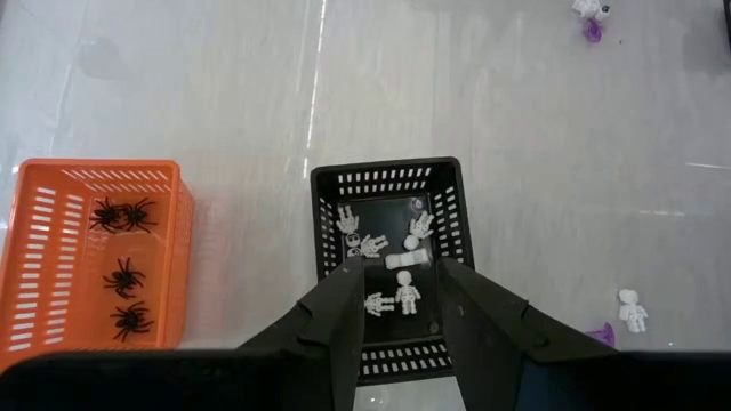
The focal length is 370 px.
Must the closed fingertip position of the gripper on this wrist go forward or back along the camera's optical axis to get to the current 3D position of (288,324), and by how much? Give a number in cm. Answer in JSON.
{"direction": "back", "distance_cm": 4.3}

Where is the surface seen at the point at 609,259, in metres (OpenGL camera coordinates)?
(0.212, -0.045, -0.323)

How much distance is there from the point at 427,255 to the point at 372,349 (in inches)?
3.48

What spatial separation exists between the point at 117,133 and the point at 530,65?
38.7cm

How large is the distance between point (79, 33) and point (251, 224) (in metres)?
0.247

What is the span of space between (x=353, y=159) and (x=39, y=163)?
0.765 ft

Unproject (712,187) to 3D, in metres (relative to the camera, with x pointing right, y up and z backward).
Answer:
(0.317, 0.019, -0.338)

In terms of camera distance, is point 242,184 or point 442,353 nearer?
point 442,353

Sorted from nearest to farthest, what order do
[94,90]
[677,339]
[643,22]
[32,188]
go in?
[32,188]
[677,339]
[94,90]
[643,22]

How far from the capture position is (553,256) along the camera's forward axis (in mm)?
322

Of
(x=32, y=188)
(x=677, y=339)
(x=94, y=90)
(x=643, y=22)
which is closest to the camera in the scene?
(x=32, y=188)

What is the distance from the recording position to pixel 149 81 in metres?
0.336

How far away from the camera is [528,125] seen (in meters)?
0.342

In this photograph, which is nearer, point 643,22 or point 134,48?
point 134,48

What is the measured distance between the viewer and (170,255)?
0.842 feet

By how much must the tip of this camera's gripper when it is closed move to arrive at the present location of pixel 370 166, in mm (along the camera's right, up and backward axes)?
(-9, 50, -163)

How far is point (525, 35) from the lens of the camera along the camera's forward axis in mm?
358

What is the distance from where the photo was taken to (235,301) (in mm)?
306

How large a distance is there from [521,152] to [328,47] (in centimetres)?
20.5

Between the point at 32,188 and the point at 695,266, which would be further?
the point at 695,266

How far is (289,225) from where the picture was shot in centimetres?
31.9

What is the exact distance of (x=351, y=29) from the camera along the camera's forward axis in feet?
1.158

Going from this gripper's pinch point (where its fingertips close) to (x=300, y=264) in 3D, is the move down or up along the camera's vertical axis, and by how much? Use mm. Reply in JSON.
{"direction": "down", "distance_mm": 28}

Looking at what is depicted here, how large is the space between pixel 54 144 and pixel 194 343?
216 millimetres

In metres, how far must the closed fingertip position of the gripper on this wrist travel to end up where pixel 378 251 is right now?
0.202

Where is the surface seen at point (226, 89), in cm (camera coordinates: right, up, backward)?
(-13.0, 11.0, -33.8)

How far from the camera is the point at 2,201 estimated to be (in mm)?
313
